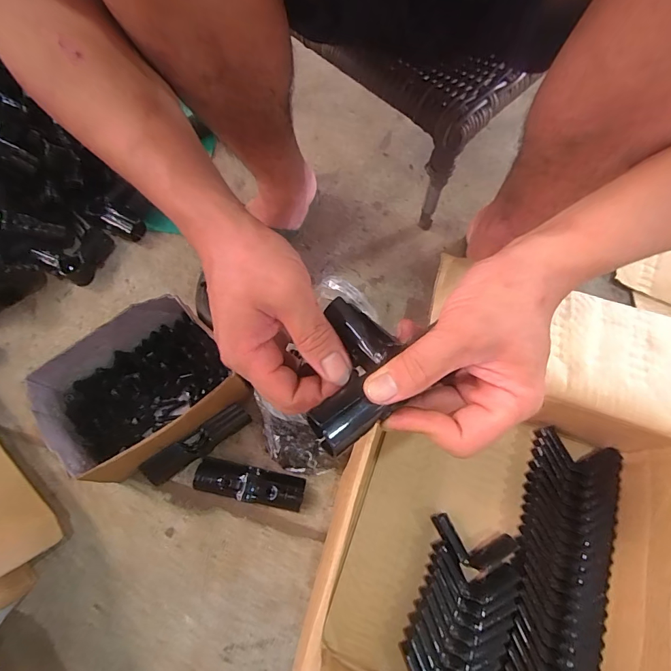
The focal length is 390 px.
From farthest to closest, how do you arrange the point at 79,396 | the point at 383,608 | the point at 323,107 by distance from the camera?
the point at 323,107 → the point at 79,396 → the point at 383,608

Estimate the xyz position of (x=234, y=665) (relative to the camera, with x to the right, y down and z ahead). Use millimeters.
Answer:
(-110, 359, 430)

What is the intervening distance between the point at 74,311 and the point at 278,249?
476mm

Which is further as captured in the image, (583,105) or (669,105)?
(583,105)

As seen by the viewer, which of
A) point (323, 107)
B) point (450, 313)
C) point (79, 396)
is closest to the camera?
point (450, 313)

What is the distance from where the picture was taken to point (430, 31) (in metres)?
0.388

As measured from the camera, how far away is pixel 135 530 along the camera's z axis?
47.5 cm

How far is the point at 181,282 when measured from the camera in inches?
22.67

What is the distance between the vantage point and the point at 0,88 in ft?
1.802

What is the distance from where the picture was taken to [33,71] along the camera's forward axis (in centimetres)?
26.6

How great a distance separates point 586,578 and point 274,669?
1.169 feet

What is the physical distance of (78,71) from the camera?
0.837 feet

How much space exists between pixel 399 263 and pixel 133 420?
41.7 cm

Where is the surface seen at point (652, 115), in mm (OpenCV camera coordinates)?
(190, -132, 237)

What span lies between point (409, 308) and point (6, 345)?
1.894 feet

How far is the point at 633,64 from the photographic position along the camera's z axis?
222 millimetres

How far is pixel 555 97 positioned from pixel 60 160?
63.9 cm

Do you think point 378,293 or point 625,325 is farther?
point 378,293

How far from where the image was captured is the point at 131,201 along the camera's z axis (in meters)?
0.590

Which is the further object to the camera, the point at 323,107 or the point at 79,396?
the point at 323,107

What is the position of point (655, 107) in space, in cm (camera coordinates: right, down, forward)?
(18.8, -13.4, 23.2)

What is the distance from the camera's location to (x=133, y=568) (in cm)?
46.4

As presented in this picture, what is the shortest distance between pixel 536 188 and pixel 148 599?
1.984ft
